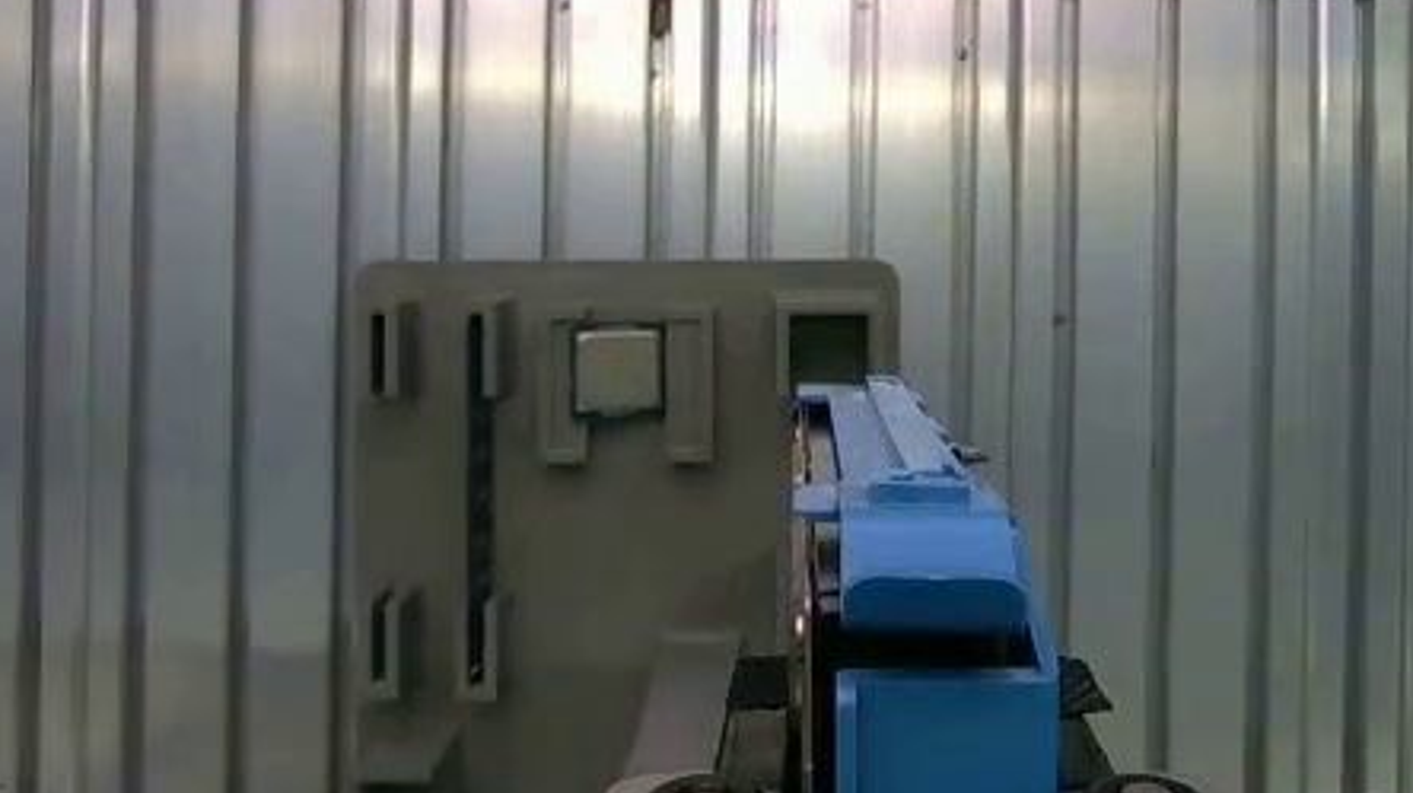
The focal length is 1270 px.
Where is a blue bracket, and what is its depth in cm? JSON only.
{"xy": [943, 740], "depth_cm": 11.5}
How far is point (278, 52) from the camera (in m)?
0.490
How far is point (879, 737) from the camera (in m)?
0.114
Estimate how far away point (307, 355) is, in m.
0.489
